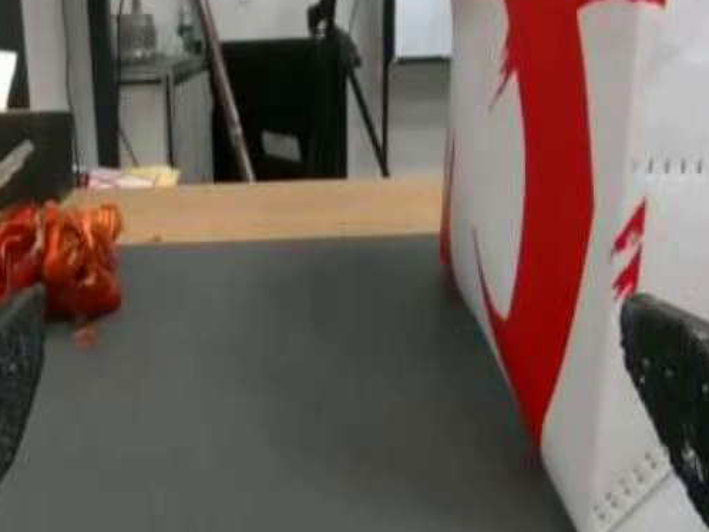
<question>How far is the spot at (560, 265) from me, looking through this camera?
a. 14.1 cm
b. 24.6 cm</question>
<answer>b</answer>
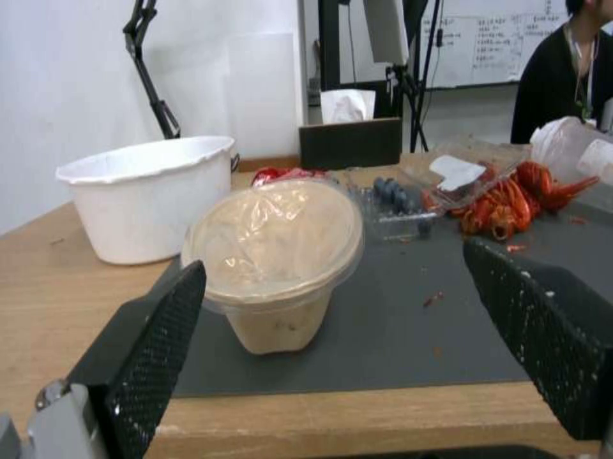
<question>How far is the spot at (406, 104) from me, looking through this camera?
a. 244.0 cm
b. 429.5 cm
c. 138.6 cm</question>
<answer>a</answer>
